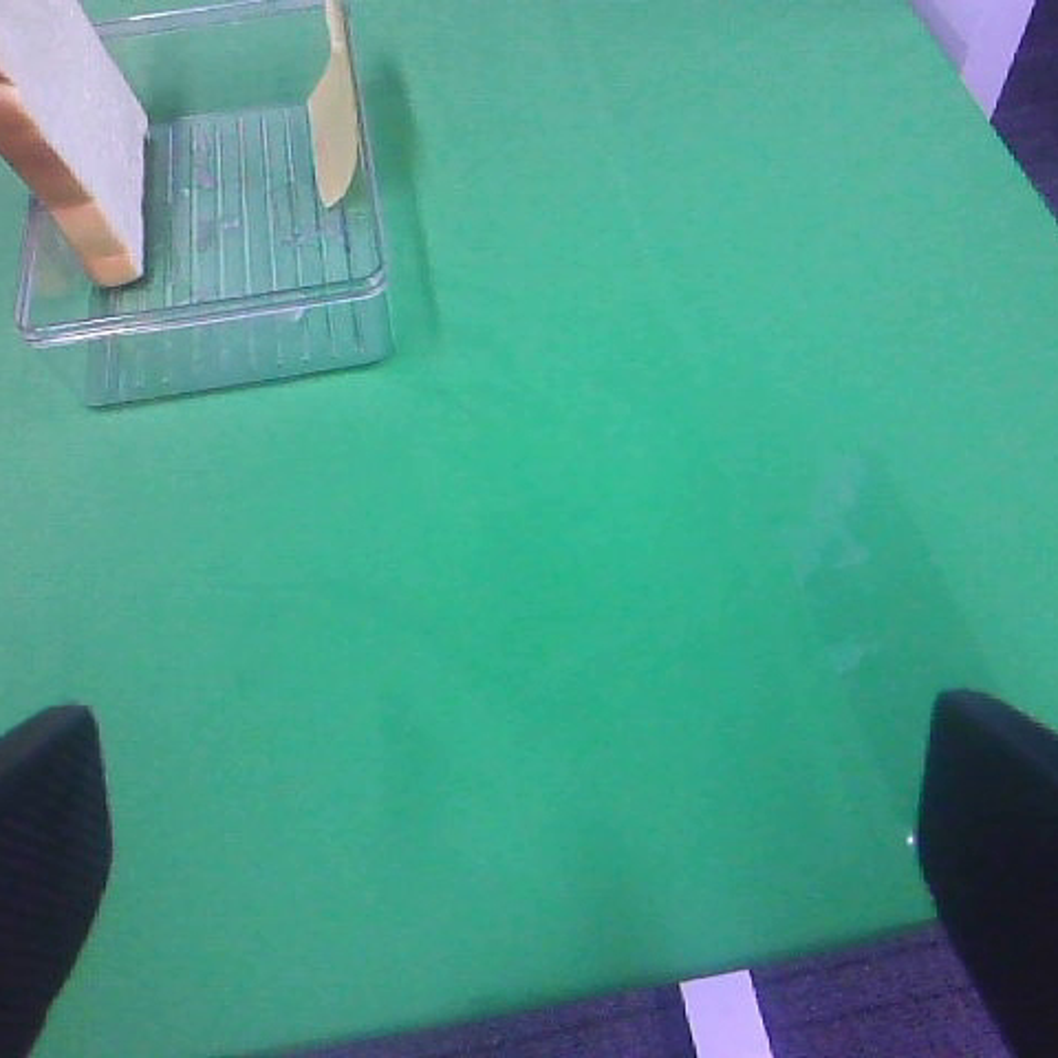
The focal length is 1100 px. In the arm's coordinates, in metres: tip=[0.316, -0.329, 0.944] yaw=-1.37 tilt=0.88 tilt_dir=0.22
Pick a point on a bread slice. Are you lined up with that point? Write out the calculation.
Bread slice: at (25, 65)
Where the gripper would land if it went straight down: (502, 979)
Offset right in the image ≈ -0.166 m
Offset up in the image ≈ 0.291 m
Image right, in the arm's axes = (cos(yaw), sin(yaw)) = (cos(-1.37), sin(-1.37)) = (0.199, -0.980)
Image up, in the arm's axes = (-sin(yaw), cos(yaw)) = (0.980, 0.199)
Move = offset right · image right + offset up · image up = -0.166 · (0.199, -0.980) + 0.291 · (0.980, 0.199) = (0.252, 0.221) m
New position = tip + move = (0.316, -0.329) + (0.252, 0.221) = (0.568, -0.108) m
Distance to move = √(0.252² + 0.221²) = 0.335 m
Lined up (within 0.02 m)? 0.335 ≥ 0.02, so no
